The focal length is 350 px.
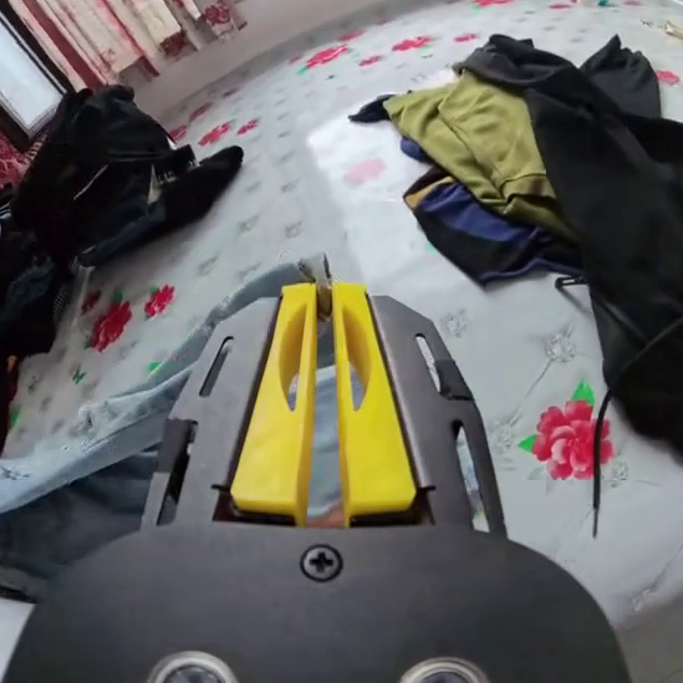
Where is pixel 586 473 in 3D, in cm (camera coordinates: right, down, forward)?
(23.4, 13.2, 28.0)

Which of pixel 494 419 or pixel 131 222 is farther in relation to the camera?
pixel 131 222

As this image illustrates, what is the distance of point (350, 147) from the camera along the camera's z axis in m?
0.669

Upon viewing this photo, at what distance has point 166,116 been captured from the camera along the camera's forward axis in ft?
4.636

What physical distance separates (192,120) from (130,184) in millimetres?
931

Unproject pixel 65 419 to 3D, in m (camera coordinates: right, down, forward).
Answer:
(-0.584, 0.190, 0.598)

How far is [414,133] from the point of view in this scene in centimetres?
57.1

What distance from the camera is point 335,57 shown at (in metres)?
1.019

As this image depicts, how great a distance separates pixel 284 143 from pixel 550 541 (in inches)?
36.68

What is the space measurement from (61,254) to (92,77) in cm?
127.4

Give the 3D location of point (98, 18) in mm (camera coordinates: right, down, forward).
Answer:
(-1124, -1479, 895)

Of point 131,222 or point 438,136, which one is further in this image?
point 131,222

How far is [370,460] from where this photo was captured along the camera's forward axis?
0.226 feet

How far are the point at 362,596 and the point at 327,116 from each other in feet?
3.168

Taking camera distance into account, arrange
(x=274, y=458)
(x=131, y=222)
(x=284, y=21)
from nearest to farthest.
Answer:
1. (x=274, y=458)
2. (x=131, y=222)
3. (x=284, y=21)

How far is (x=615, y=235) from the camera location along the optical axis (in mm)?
295

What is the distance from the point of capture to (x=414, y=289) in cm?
44.8

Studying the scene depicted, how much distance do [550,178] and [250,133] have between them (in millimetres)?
888

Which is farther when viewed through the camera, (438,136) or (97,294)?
(97,294)

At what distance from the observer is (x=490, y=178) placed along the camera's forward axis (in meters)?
0.455

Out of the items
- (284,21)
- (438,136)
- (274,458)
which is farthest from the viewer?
(284,21)

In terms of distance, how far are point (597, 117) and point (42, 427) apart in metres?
1.194

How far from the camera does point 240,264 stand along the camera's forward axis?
1.995ft
